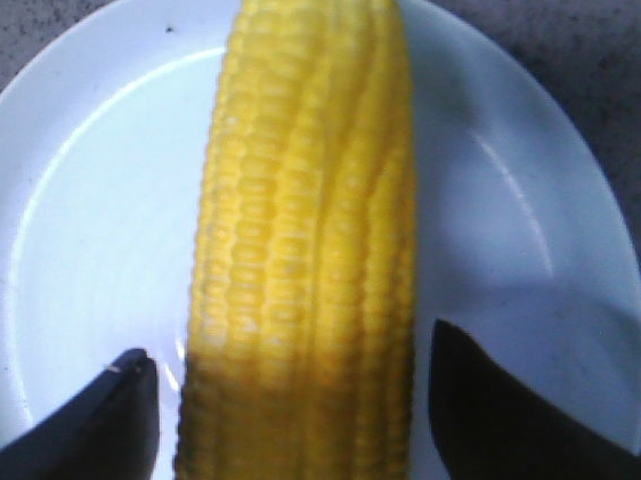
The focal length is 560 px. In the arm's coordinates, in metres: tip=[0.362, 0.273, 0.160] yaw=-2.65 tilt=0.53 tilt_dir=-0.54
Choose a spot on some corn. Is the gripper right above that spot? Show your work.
Corn: at (295, 401)
Going straight down, the gripper lands at: (300, 386)
Offset right in the picture ≈ 0.004 m
Offset up in the picture ≈ 0.000 m
Picture right, in the arm's axes = (cos(yaw), sin(yaw)) = (cos(-2.65), sin(-2.65)) = (-0.882, -0.472)
Picture up, in the arm's axes = (-sin(yaw), cos(yaw)) = (0.472, -0.882)
Move = offset right × picture right + offset up × picture up = 0.004 × (-0.882, -0.472) + 0.000 × (0.472, -0.882) = (-0.004, -0.002) m
New position = tip + move = (0.362, 0.273) + (-0.004, -0.002) = (0.358, 0.271) m
Distance to move = √((-0.004)² + (-0.002)²) = 0.004 m
Lined up (within 0.02 m)? 0.004 < 0.02, so yes
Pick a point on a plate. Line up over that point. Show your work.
Plate: at (59, 261)
Going straight down, the gripper lands at: (300, 386)
Offset right in the picture ≈ -0.082 m
Offset up in the picture ≈ 0.029 m
Picture right, in the arm's axes = (cos(yaw), sin(yaw)) = (cos(-2.65), sin(-2.65)) = (-0.882, -0.472)
Picture up, in the arm's axes = (-sin(yaw), cos(yaw)) = (0.472, -0.882)
Move = offset right × picture right + offset up × picture up = -0.082 × (-0.882, -0.472) + 0.029 × (0.472, -0.882) = (0.086, 0.013) m
New position = tip + move = (0.362, 0.273) + (0.086, 0.013) = (0.448, 0.286) m
Distance to move = √(0.086² + 0.013²) = 0.087 m
Lined up before the move (within 0.02 m)? 0.087 ≥ 0.02, so no
